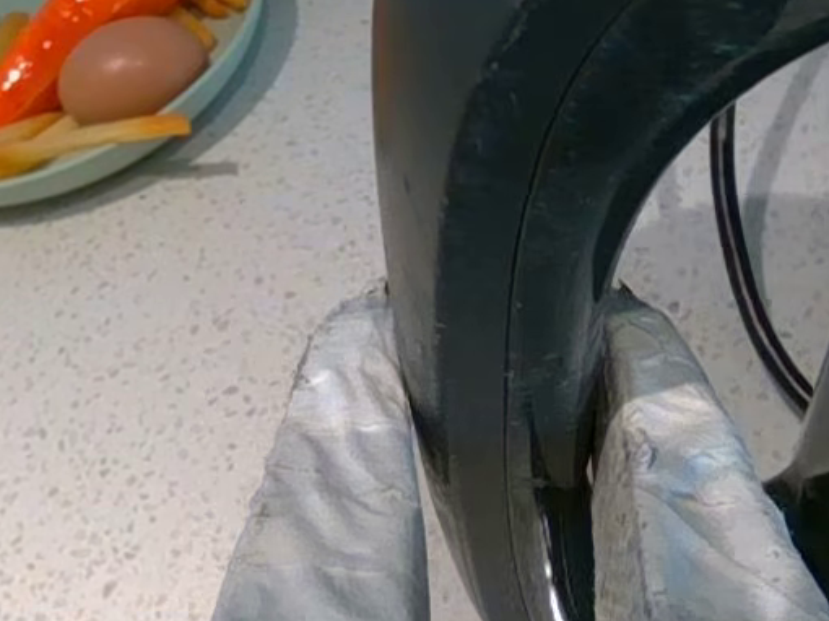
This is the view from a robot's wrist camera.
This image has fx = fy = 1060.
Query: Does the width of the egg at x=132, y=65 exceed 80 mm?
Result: Nope
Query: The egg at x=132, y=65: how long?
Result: 56 mm
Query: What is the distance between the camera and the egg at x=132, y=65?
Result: 397 mm
